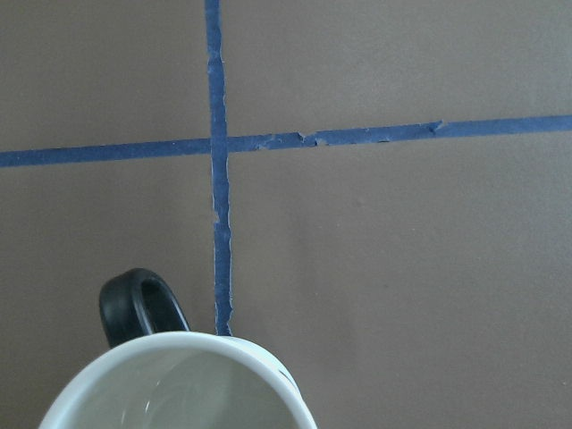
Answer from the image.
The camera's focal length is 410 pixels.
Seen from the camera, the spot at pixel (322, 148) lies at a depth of 248 mm.
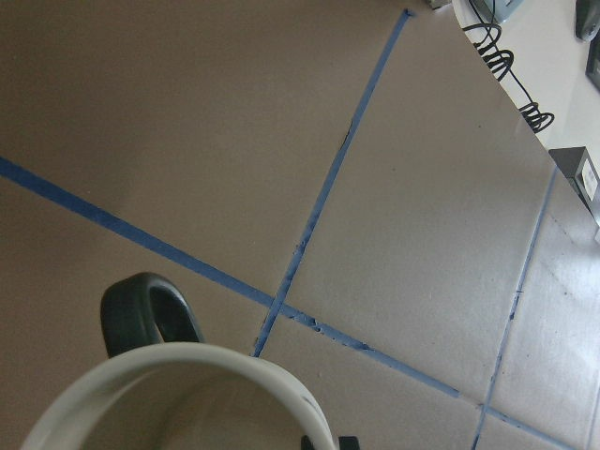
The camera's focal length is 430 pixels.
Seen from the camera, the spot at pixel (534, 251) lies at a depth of 663 mm.
